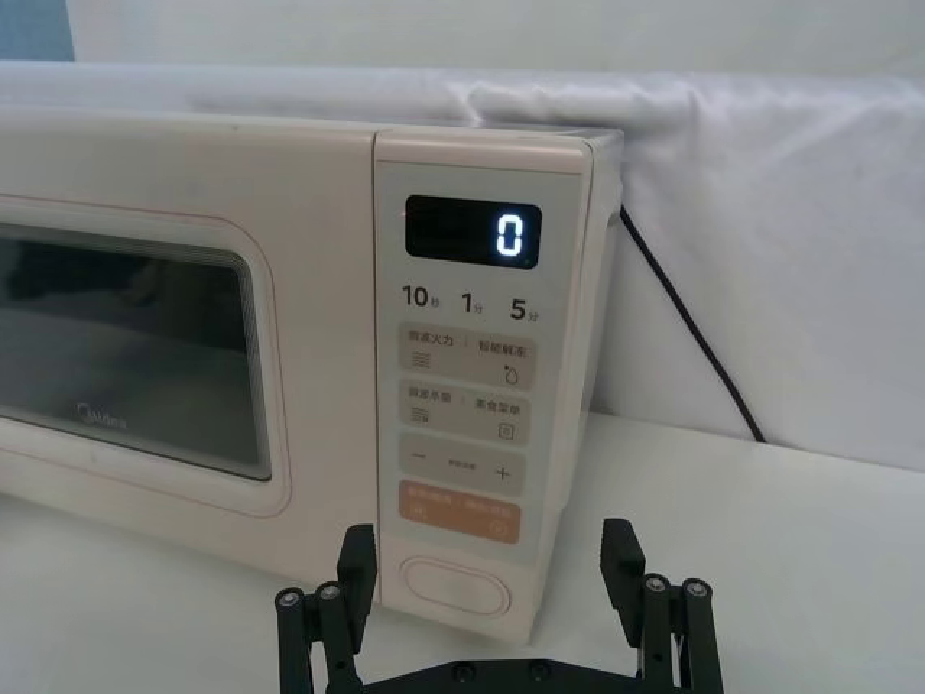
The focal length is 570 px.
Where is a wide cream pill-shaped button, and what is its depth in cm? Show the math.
Pixel: (455, 586)
Endpoints: (400, 572), (508, 599)
Span in pixels = sqrt((508 - 400)**2 + (599 - 572)**2) = 111 px
Real span ~ 5.6 cm
Distance = focal length * real span / span in pixels = 570 * 5.6 / 111 = 28.8 cm
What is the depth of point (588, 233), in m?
0.217
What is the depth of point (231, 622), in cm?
31.1
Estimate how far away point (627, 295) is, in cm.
50.5
